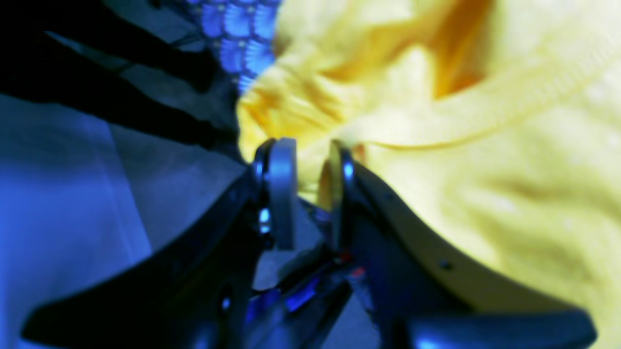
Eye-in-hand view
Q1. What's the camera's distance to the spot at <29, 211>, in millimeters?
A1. Close to 1001 mm.

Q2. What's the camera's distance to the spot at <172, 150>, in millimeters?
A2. Close to 1267 mm.

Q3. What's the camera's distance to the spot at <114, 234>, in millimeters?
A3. Close to 1219 mm.

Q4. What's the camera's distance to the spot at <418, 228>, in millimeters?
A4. Close to 68 mm.

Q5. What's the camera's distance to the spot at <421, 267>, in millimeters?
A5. Close to 55 mm.

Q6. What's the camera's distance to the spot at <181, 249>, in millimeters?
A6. Close to 63 mm.

